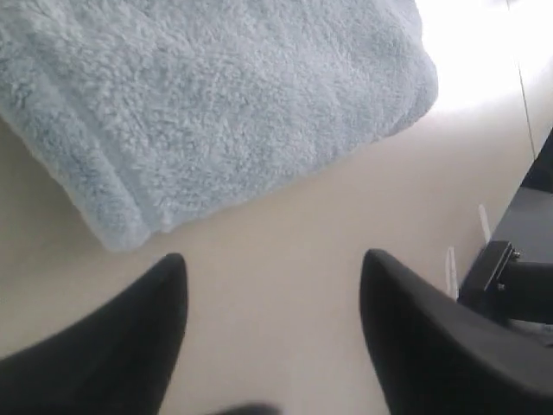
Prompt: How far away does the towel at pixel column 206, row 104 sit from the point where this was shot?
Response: 16.7cm from the camera.

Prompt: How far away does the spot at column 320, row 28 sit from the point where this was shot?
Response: 22.7cm from the camera.

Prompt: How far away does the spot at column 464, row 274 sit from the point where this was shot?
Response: 48.5cm from the camera.

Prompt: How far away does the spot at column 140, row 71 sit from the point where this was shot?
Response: 14.7cm from the camera.

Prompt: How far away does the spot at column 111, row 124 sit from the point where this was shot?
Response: 14.1cm from the camera.

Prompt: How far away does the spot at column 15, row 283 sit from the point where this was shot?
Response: 16.0cm from the camera.

